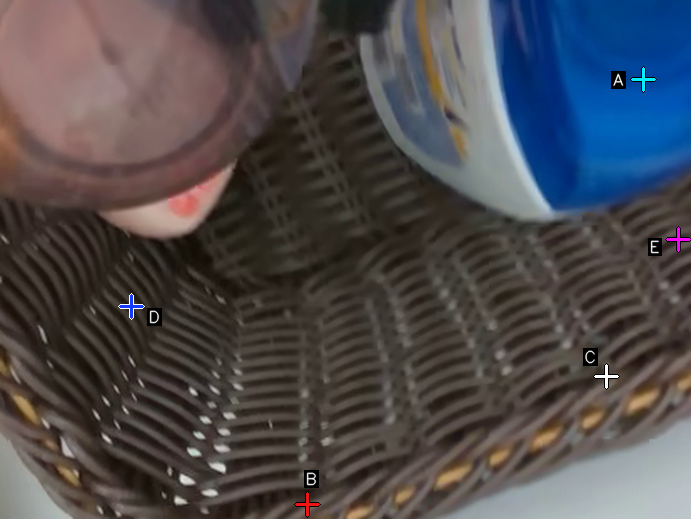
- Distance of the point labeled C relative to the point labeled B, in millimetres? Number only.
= 74
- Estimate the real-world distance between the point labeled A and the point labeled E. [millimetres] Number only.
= 142
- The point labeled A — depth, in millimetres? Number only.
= 129
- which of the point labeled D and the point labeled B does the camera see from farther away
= point labeled D
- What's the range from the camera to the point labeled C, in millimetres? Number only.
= 232
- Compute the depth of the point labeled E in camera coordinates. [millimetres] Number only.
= 262
